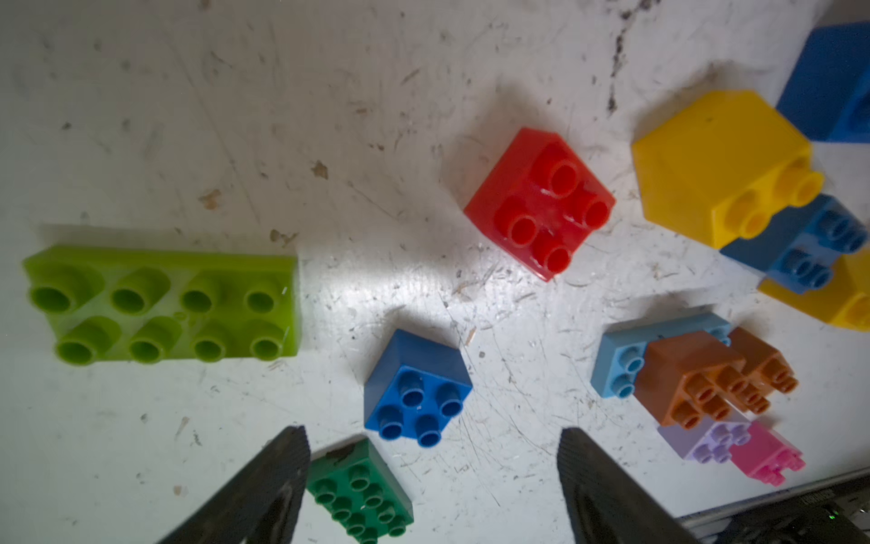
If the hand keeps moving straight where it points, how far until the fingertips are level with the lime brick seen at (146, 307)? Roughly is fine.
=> Roughly 7 mm.
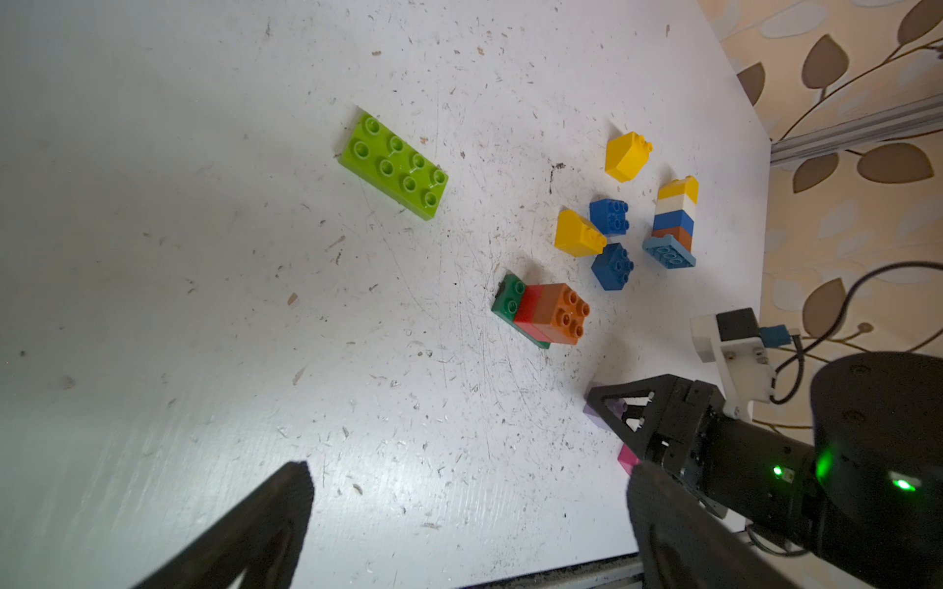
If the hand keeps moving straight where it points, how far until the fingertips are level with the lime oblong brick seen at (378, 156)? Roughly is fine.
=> Roughly 146 mm.
